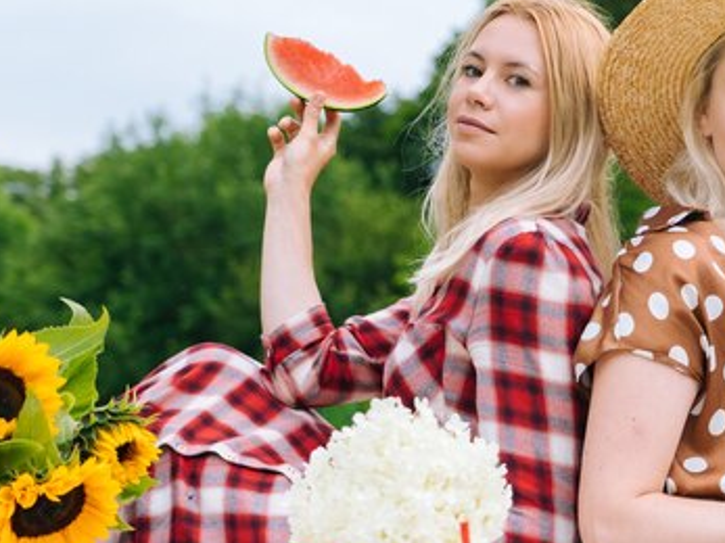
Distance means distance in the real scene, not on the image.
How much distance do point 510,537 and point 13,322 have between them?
30662 mm

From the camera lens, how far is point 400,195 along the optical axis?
1440 inches

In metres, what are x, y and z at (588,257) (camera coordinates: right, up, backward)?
(0.61, 0.04, -4.97)

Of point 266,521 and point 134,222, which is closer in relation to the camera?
point 266,521

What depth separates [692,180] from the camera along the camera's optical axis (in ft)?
16.2

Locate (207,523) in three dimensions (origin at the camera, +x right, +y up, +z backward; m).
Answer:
(-0.41, -0.67, -4.94)

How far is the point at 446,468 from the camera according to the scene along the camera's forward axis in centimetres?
393

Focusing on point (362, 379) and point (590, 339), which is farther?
point (362, 379)

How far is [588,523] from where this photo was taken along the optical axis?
4341 mm

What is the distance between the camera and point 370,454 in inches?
156

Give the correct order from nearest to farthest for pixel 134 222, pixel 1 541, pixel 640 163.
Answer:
1. pixel 1 541
2. pixel 640 163
3. pixel 134 222

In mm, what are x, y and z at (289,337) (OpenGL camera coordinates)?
(-215, -194, -5433)

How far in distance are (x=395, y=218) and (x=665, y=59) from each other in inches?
1144

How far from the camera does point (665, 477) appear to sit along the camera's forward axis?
4.35 m

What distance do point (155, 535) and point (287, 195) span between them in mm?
1192

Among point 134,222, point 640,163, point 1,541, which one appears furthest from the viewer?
point 134,222

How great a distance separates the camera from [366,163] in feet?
128

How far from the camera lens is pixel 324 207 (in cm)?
3472

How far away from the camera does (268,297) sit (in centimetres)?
553

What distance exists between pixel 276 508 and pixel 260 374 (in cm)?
62

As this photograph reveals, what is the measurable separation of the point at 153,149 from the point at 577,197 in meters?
29.9

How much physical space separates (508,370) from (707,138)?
0.90 meters

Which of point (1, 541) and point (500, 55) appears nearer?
point (1, 541)
